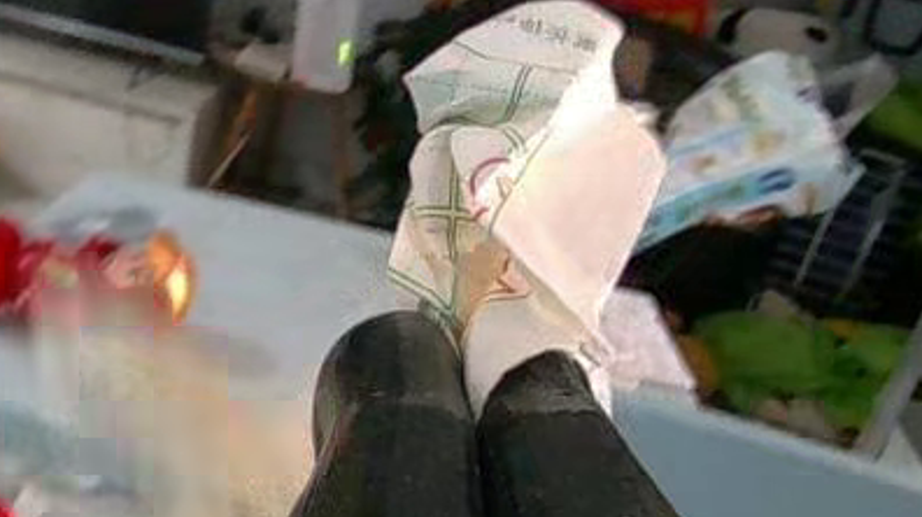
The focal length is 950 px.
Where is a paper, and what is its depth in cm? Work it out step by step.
Pixel: (534, 173)
Edge pixels: (409, 194), (646, 215)
Size in the image = √((646 − 409)² + (215 − 194)²) = 238 px
Real size ≈ 2.7 cm
Distance from the camera = focal length × real size ÷ size in the image = 950 × 2.7 ÷ 238 = 10.8 cm
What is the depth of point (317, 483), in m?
0.070
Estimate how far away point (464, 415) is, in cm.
7.9
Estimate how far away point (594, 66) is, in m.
0.114
